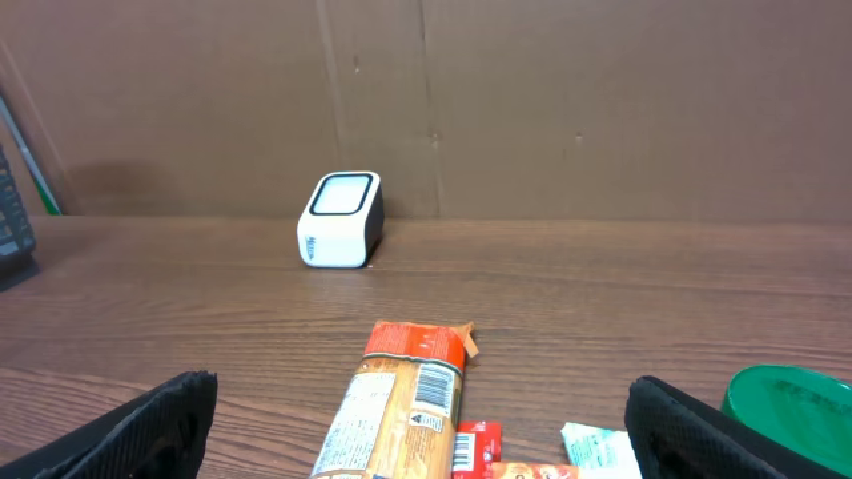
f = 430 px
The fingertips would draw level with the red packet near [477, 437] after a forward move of 13.8 cm.
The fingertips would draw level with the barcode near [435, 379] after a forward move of 17.2 cm.
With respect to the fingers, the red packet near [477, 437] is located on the right.
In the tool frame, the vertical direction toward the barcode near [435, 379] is down.
